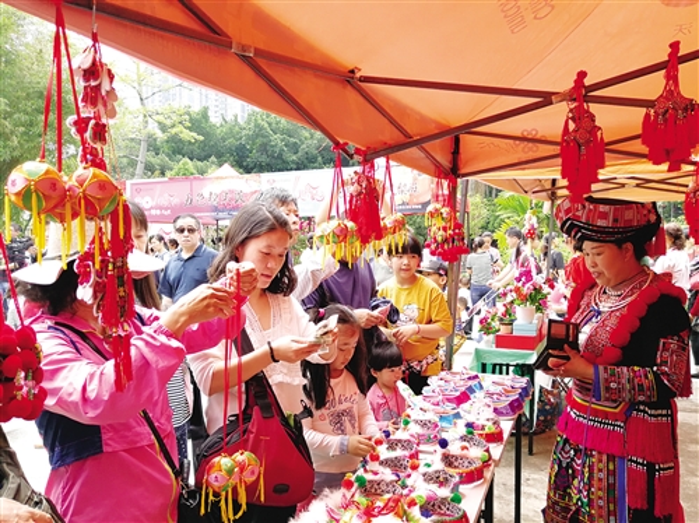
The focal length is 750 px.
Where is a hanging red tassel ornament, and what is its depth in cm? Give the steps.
Position in the image: (119, 294)
Edge pixels: (119, 389), (120, 197)
Size in the image = √((120 − 119)² + (389 − 197)²) = 192 px
Real size ≈ 27.8 cm
Distance = focal length × real size / size in the image = 750 × 27.8 / 192 = 108.6 cm
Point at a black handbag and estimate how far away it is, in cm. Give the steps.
Position in the image: (264, 445)
Edge pixels: (241, 332), (287, 506)
Size in the image = √((287 − 241)² + (506 − 332)²) = 180 px
Real size ≈ 39.7 cm
Distance = focal length × real size / size in the image = 750 × 39.7 / 180 = 165.4 cm
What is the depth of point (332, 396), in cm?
214.2
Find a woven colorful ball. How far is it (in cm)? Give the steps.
Position in the image: (35, 188)
Edge pixels: (7, 179), (65, 195)
Size in the image = √((65 − 7)² + (195 − 179)²) = 60 px
Real size ≈ 7.8 cm
Distance = focal length × real size / size in the image = 750 × 7.8 / 60 = 97.5 cm
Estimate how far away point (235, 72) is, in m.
1.587
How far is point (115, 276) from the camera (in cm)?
108.0
